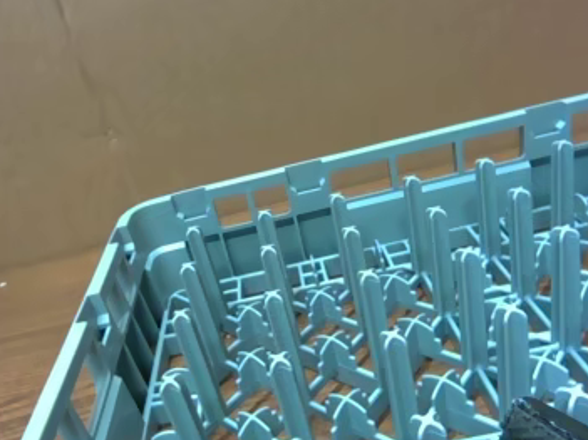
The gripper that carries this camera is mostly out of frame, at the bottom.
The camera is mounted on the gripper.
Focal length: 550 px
Q: So is the grey dish rack located at 424,303 left of the fingers, or right of them?
A: right
Q: Advance the TCP 30 centimeters along its approach direction: would it remain short of the grey dish rack located at 424,303? (yes/no)
A: no
